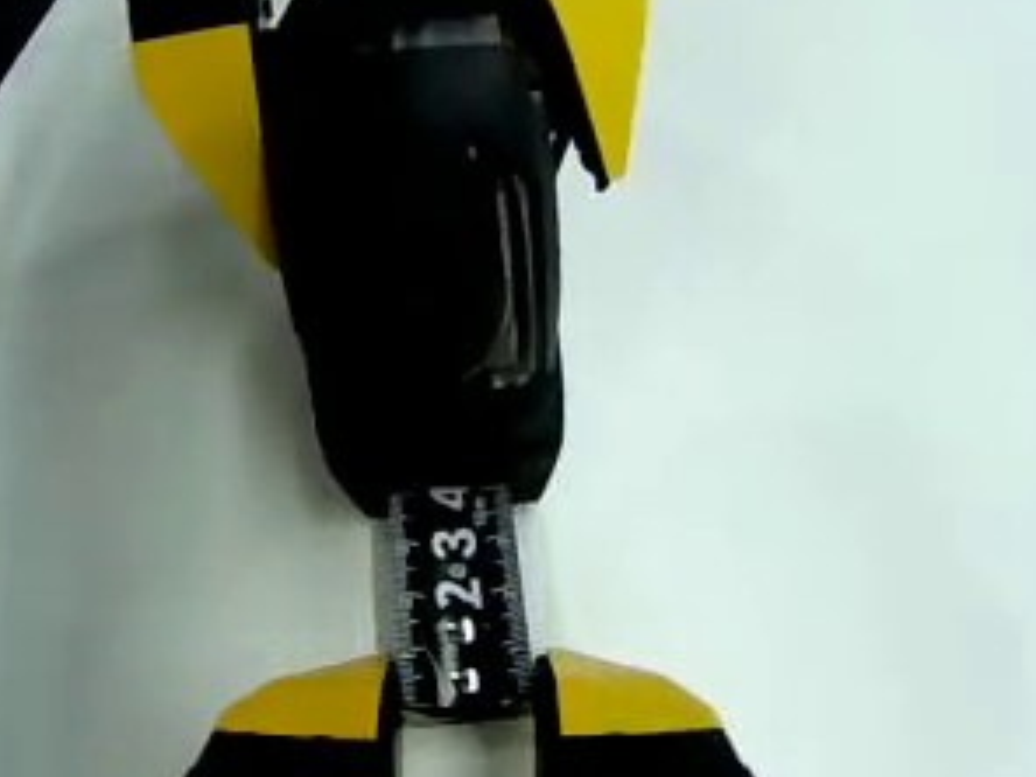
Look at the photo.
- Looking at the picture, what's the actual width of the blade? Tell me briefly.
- Something like 21mm.
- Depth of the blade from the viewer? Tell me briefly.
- Maybe 123mm.
